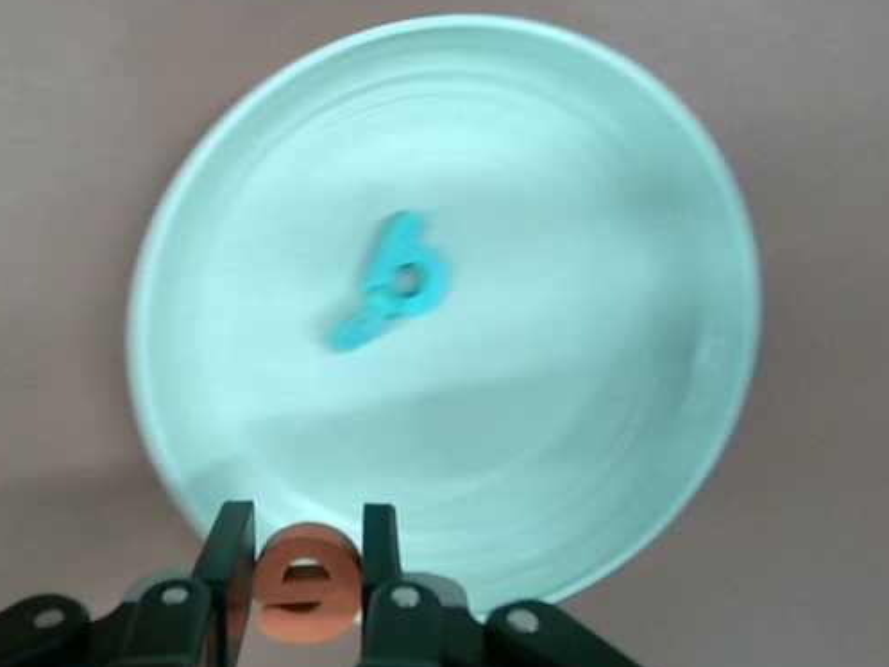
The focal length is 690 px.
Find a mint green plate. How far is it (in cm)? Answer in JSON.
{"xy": [537, 421], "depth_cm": 24.8}
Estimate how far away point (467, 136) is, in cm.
22.2
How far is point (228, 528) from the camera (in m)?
0.144
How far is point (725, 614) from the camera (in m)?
0.276
